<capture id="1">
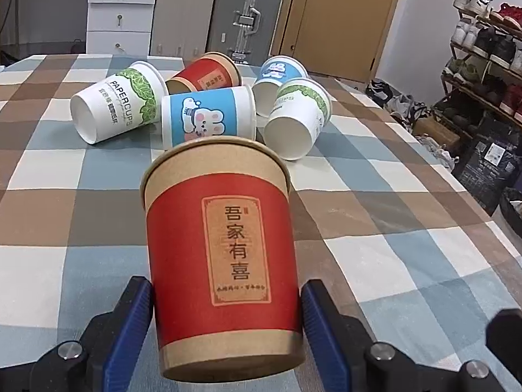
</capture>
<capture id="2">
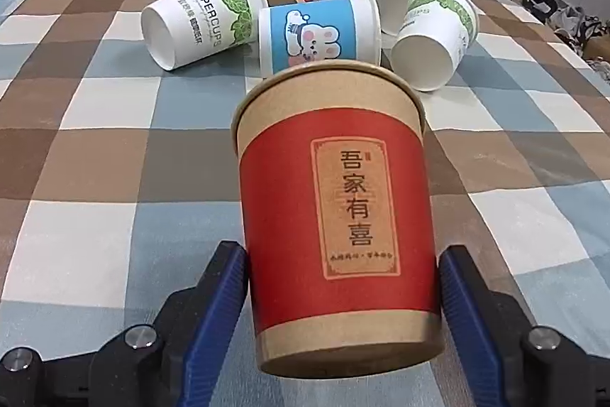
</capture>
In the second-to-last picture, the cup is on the left.
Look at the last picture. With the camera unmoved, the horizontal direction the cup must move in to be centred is right.
